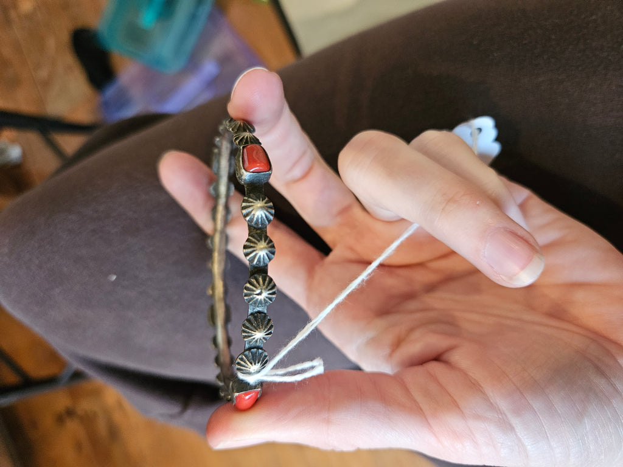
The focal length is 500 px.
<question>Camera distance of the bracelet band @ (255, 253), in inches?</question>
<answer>I'd say 4.3 in.</answer>
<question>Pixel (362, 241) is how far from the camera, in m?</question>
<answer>It's about 0.160 m away.</answer>
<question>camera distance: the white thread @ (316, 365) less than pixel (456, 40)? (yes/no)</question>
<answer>Yes.</answer>
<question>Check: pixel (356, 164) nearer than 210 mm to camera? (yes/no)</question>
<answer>Yes.</answer>
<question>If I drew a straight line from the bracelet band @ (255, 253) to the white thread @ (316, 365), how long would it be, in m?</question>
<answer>approx 0.031 m</answer>
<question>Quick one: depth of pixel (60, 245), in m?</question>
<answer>It's 0.174 m away.</answer>
